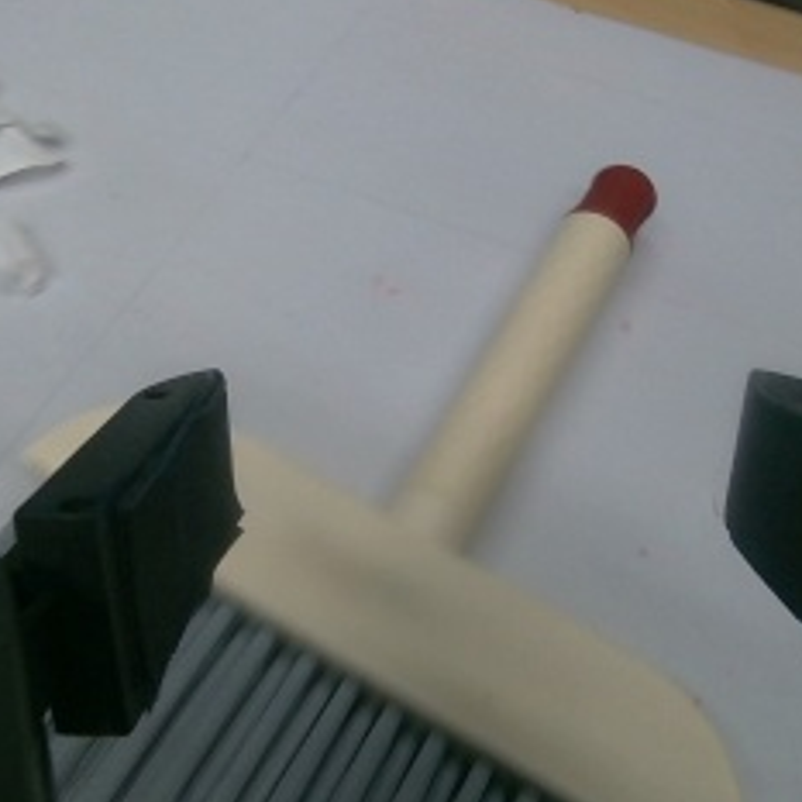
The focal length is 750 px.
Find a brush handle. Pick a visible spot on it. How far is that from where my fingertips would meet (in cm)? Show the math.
Where the fingertips would meet: pixel (481, 439), depth: about 11.2 cm
Brush handle: pixel (462, 469), depth: about 18.9 cm
Ahead = object depth - fingertip depth = 18.9 - 11.2 = 7.7 cm
Right of the fingertips: about 0.1 cm
Down from the fingertips: about 1.2 cm
Total distance = sqrt(ahead^2 + right^2 + down^2) = sqrt(7.7^2 + 0.1^2 + 1.2^2) = 7.8 cm
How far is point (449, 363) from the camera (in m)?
0.21
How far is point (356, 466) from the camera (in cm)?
19.0
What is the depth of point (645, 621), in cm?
17.6
